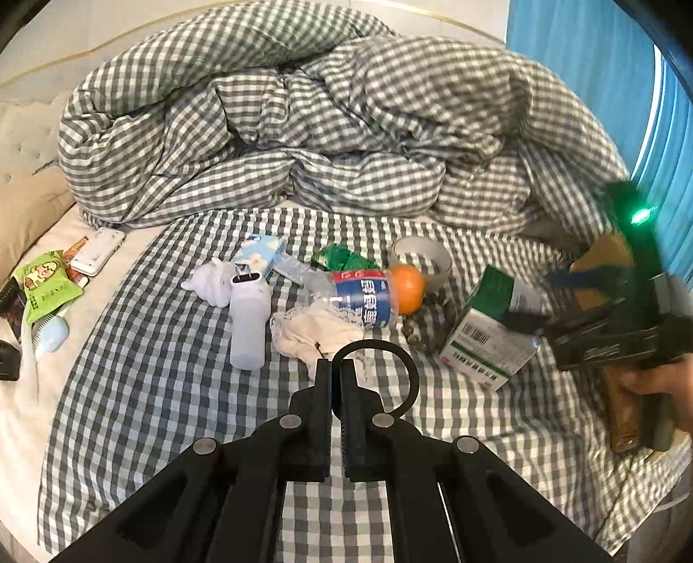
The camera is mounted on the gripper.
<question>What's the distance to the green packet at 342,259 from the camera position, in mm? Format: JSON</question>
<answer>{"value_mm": 343}</answer>
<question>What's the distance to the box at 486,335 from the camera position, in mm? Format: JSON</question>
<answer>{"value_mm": 217}</answer>
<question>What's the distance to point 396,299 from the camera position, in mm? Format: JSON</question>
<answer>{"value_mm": 259}</answer>
